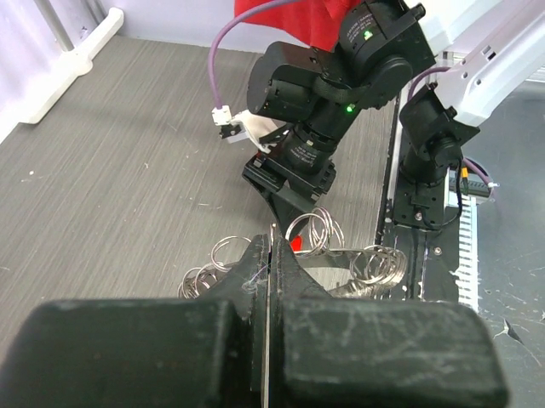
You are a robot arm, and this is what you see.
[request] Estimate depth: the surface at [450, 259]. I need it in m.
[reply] About 0.451 m from the camera.
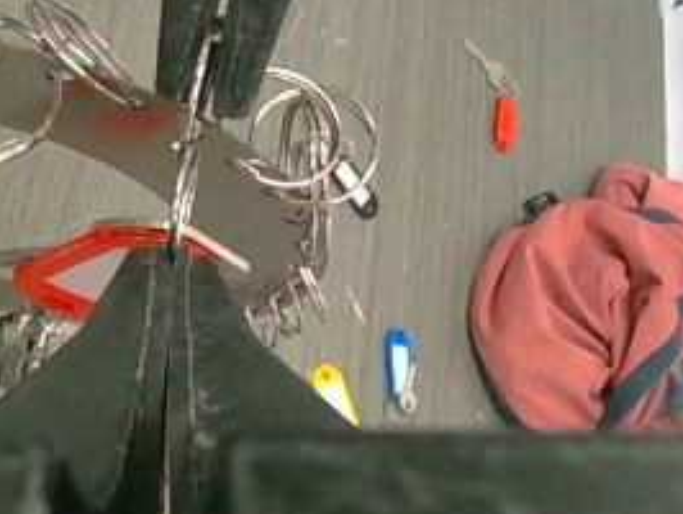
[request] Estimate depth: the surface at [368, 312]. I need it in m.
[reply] About 0.669 m from the camera.
